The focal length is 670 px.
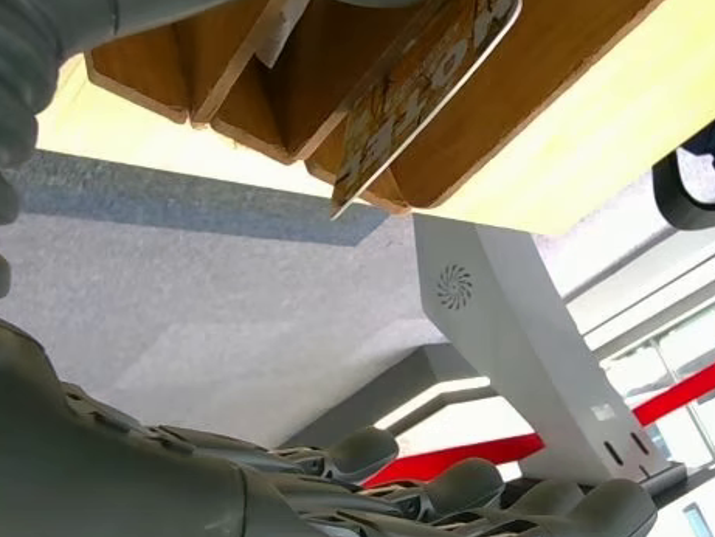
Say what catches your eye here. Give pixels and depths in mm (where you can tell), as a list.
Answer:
- tray (585, 27): 135 mm
- yellowish printed card (428, 59)

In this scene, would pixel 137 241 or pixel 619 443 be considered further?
pixel 137 241

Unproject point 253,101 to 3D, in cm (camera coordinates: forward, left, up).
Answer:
(17.0, 2.5, 4.1)

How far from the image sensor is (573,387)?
1155 mm

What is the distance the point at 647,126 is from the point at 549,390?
2.461 ft

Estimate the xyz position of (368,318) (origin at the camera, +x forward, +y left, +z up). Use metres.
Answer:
(2.548, -0.050, -0.190)

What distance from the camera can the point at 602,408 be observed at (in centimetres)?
116.3

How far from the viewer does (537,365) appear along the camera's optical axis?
1.165 meters

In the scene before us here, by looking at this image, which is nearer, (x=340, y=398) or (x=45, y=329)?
(x=45, y=329)

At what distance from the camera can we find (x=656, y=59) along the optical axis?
0.403 metres

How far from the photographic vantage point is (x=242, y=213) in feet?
5.877

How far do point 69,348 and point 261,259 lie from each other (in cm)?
58.1

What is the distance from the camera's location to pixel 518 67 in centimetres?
14.8

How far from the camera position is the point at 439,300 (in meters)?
1.351

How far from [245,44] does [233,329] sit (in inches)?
84.64

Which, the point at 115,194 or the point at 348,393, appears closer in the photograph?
the point at 115,194

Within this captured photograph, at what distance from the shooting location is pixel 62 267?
1.716 metres

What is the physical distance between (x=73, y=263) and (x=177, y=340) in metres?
0.532
